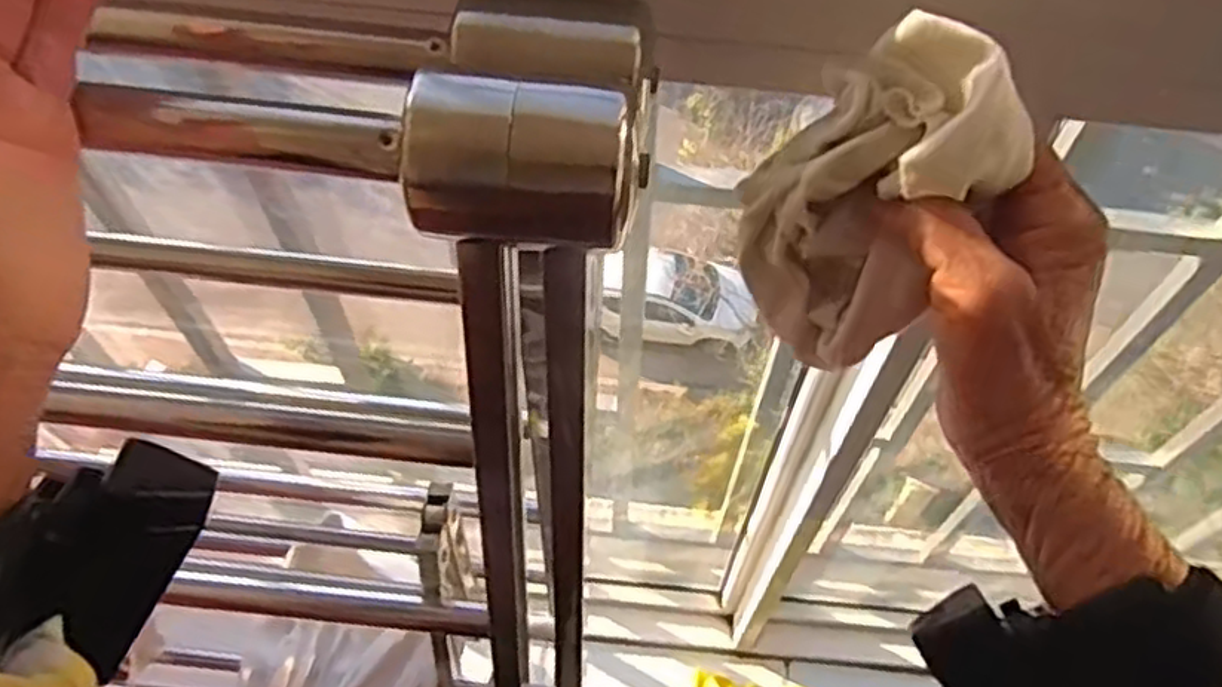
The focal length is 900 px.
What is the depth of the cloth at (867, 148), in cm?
29.6
